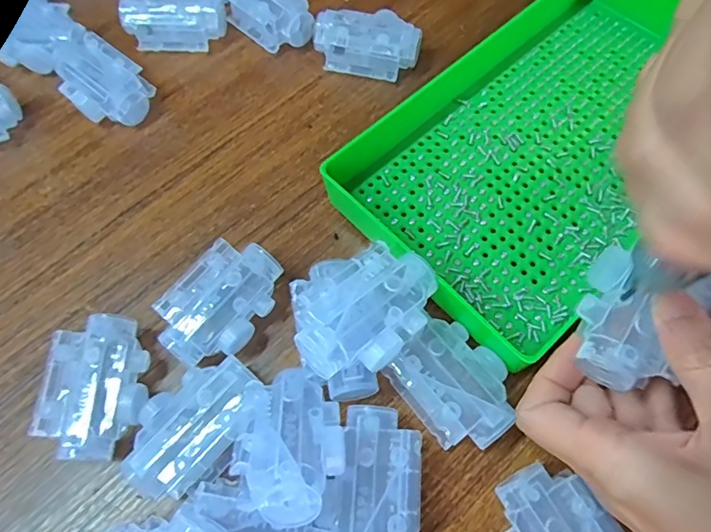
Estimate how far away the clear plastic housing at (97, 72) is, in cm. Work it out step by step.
Edge pixels: (54, 48), (146, 116)
True size ≈ 7.7 cm
Apparent size = sqrt((146 - 54)^2 + (116 - 48)^2) = 114 px
Focal length ≈ 500 px
Depth = focal length * true size / apparent size = 500 * 7.7 / 114 = 33.8 cm
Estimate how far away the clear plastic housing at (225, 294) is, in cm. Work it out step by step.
Edge pixels: (269, 253), (170, 353)
True size ≈ 7.5 cm
Apparent size = sqrt((269 - 170)^2 + (353 - 253)^2) = 141 px
Depth = focal length * true size / apparent size = 500 * 7.5 / 141 = 26.6 cm
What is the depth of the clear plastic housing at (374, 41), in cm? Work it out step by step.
Edge pixels: (314, 32), (419, 51)
True size ≈ 7.3 cm
Apparent size = sqrt((419 - 314)^2 + (51 - 32)^2) = 107 px
Depth = focal length * true size / apparent size = 500 * 7.3 / 107 = 34.1 cm
